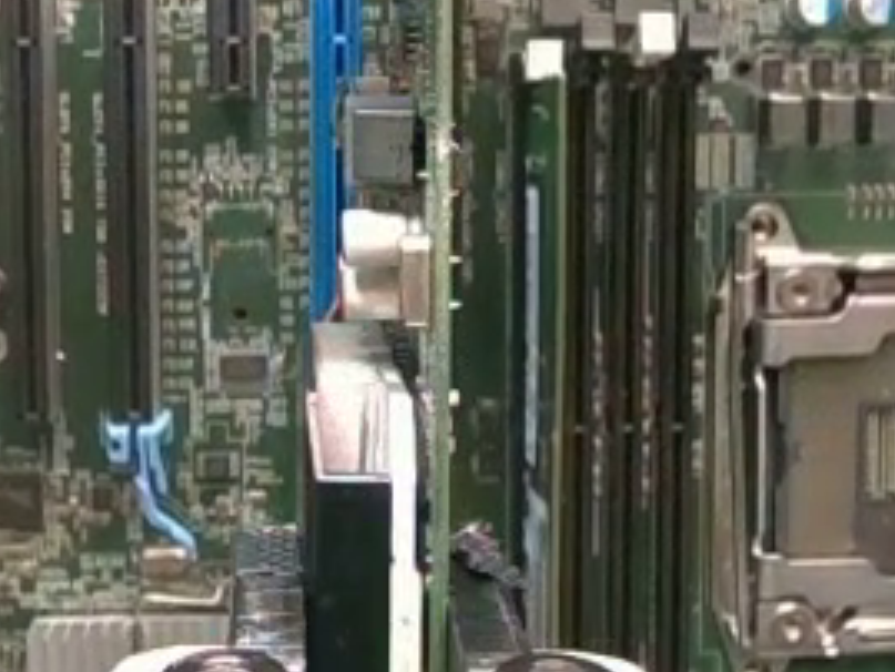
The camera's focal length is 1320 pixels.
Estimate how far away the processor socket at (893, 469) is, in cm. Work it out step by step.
Actual size ≈ 8.4 cm
Edge pixels: (893, 254), (893, 653)
Size in the image = 653 - 254 = 399 px
Distance = focal length × actual size / size in the image = 1320 × 8.4 / 399 = 27.8 cm
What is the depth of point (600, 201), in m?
0.264
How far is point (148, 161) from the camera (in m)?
0.263
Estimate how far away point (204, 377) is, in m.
0.267
